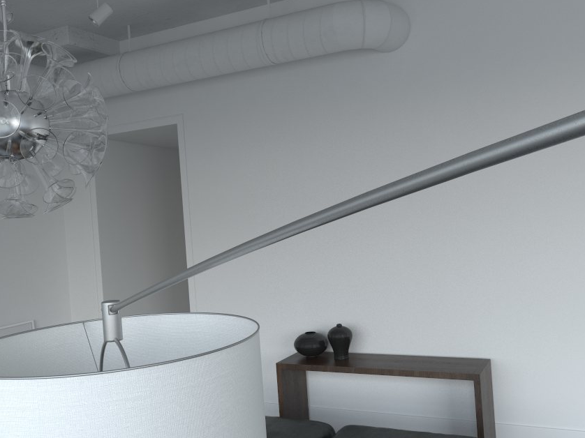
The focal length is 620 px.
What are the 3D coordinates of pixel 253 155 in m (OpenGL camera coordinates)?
(-0.30, 0.49, -4.76)

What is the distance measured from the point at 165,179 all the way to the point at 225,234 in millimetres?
1774

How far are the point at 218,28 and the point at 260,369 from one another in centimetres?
435

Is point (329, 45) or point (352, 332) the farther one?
point (352, 332)

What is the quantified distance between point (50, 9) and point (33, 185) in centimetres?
291

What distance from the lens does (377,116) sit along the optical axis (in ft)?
14.1

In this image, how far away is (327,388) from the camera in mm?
4554

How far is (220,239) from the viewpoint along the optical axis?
16.1 feet

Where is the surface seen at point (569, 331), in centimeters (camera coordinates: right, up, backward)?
(169, -69, -380)

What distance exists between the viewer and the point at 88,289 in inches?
220

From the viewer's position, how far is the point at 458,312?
13.4 ft

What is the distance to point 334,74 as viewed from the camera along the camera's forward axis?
4.43 meters

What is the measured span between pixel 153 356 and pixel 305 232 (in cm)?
348

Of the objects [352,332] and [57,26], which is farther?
[57,26]

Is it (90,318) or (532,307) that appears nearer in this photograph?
(532,307)

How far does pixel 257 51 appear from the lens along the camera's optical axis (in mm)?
4231

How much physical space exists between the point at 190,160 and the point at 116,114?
2.95ft

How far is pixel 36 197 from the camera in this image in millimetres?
5424

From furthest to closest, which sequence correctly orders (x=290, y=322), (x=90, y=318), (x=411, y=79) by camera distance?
(x=90, y=318) → (x=290, y=322) → (x=411, y=79)

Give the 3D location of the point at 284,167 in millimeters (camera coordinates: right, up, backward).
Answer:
(-60, 385, -4640)

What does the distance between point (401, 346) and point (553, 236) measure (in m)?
1.24

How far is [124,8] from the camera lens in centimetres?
451

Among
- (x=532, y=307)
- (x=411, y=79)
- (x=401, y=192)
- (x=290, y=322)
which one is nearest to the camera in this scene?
(x=401, y=192)
